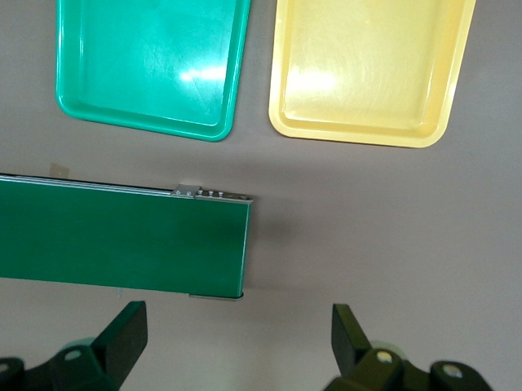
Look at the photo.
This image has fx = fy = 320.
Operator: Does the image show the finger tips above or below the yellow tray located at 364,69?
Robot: below
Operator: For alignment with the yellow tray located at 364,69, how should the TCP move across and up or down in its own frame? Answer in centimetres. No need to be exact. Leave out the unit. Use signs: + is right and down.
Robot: (16, -21)
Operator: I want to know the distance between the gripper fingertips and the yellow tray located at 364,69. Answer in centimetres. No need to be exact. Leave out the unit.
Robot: 42
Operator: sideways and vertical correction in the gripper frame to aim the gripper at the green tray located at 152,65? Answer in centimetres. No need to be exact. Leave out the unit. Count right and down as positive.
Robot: (-15, -22)
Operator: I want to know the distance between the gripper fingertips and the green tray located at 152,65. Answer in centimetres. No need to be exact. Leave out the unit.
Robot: 42
